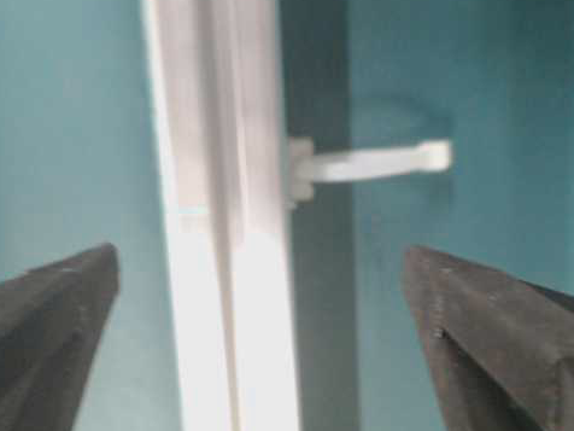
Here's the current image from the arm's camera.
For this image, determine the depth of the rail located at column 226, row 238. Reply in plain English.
Close to 20.6 centimetres.
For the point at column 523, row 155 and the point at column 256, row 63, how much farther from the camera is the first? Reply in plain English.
It's 5.9 centimetres deeper.
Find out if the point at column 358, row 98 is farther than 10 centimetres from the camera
yes
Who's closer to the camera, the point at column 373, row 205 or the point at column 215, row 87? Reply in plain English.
The point at column 215, row 87, by the look of it.
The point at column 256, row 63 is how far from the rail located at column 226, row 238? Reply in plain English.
I get 4.6 centimetres.
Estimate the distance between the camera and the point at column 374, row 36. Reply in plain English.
Maybe 24.4 centimetres.
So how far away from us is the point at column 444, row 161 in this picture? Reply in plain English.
It's roughly 25.0 centimetres from the lens.
